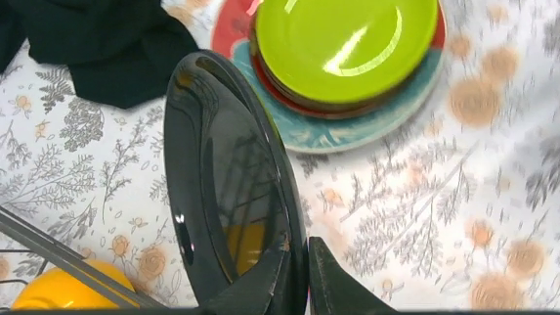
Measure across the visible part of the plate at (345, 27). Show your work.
Real span: about 14.7 cm
Edges: (257, 31), (434, 31)
Span in the image = 434 - 257 = 177 px
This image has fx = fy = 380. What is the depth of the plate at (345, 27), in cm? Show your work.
Depth = focal length * real span / span in the image = 380 * 14.7 / 177 = 31.6 cm
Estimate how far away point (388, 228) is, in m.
0.334
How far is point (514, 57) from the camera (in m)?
0.338
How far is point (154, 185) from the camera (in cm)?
37.8
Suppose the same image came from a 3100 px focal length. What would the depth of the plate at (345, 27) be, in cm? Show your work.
Depth = focal length * real span / span in the image = 3100 * 14.7 / 177 = 257.5 cm
